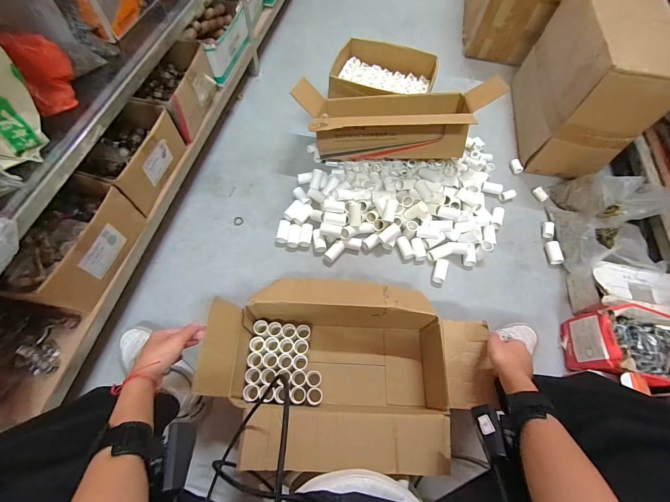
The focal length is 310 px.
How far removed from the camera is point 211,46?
77.3 cm

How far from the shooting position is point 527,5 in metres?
0.926

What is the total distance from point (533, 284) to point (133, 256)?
3.082 ft

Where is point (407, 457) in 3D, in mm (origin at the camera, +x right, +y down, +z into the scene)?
(111, 318, 470)

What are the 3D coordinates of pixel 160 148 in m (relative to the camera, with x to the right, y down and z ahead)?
(-0.375, -0.221, 0.657)

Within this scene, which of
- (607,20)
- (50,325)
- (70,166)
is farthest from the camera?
(607,20)

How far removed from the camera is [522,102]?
971 millimetres

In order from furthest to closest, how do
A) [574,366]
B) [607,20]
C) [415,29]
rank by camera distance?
[415,29] > [607,20] > [574,366]

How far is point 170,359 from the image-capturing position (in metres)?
0.407

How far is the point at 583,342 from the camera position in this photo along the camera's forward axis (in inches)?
25.18

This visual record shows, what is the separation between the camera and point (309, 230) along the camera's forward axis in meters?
0.785

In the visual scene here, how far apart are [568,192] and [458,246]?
36.0 centimetres

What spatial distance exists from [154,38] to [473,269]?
86.7cm

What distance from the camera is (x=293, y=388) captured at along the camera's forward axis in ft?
1.930

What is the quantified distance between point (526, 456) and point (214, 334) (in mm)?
447

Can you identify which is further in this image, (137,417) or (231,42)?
(231,42)

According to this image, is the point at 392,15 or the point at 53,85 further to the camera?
the point at 392,15

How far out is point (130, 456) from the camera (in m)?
0.297

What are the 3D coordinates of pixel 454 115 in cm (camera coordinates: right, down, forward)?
(26.6, -30.1, 68.0)

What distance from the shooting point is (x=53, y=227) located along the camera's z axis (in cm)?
56.2

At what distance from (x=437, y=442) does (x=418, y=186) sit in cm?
56.8

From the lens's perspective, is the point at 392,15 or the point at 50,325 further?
the point at 392,15

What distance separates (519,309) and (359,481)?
0.546 m
